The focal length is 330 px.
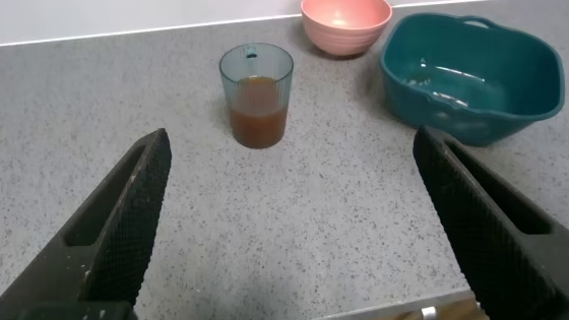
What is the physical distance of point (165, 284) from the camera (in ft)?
1.028

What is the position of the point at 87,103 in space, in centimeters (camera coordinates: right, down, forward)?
(-30.0, -8.7, 47.9)

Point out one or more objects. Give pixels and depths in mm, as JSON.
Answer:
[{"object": "cup", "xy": [256, 93], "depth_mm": 355}, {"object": "basin", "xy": [472, 74], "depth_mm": 526}]

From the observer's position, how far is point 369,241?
35.2 centimetres

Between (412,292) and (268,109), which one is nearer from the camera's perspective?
(412,292)

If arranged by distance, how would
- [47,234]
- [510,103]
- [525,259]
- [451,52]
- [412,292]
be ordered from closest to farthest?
1. [525,259]
2. [412,292]
3. [47,234]
4. [510,103]
5. [451,52]

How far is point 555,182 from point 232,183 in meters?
0.388

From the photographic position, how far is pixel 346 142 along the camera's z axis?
44.3cm

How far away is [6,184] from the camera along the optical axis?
379 mm

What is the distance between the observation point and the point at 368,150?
1.425 feet

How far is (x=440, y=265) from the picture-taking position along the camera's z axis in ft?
1.108

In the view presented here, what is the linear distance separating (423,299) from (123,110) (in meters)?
0.449

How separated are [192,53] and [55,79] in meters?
0.230

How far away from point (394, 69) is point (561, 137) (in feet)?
0.777

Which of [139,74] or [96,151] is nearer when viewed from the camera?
[96,151]

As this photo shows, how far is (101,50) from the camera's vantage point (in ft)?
1.886

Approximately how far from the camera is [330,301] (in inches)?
12.24

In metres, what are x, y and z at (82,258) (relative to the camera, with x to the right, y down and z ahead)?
(-0.044, 0.022, 0.069)
